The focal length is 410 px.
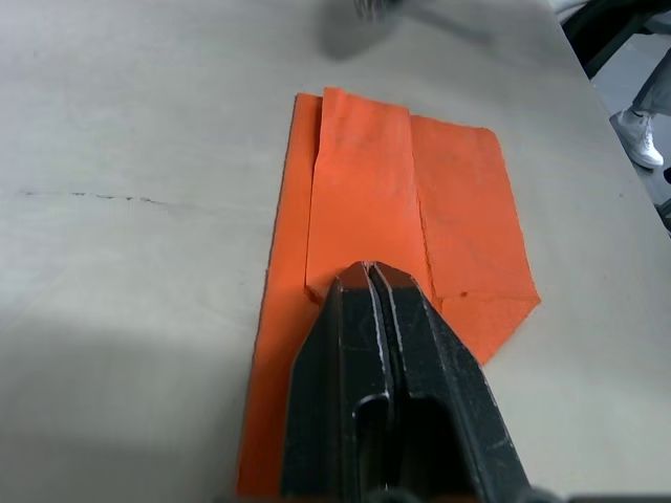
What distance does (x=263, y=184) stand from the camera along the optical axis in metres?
0.113

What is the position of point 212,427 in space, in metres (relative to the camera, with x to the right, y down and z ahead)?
(-0.024, 0.034, 0.079)

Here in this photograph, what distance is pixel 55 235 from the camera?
9.3 centimetres

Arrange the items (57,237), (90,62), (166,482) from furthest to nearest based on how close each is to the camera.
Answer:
(90,62) > (57,237) > (166,482)

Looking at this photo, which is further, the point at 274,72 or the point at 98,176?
the point at 274,72

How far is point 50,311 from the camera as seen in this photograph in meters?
0.084

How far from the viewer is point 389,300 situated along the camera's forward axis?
75 mm

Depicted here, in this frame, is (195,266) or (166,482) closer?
(166,482)

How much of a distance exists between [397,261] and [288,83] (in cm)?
7.3

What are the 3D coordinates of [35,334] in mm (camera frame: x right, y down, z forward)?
(-60, 17, 82)

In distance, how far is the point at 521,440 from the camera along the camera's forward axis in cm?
9.1

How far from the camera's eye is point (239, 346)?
89mm

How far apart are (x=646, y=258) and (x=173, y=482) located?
146 millimetres

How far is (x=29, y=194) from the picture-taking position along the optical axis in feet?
0.319

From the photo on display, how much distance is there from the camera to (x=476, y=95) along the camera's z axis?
163mm

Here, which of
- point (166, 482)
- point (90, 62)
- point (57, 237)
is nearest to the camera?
point (166, 482)

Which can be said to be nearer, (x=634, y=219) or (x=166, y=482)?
(x=166, y=482)

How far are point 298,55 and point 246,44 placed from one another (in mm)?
18

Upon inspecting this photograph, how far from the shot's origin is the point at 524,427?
93 millimetres

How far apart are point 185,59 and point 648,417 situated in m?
0.165

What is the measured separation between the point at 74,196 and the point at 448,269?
0.096 metres

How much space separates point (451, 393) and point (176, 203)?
0.080 meters

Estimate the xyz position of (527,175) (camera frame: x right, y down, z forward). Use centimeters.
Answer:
(6.6, -2.6, 14.2)
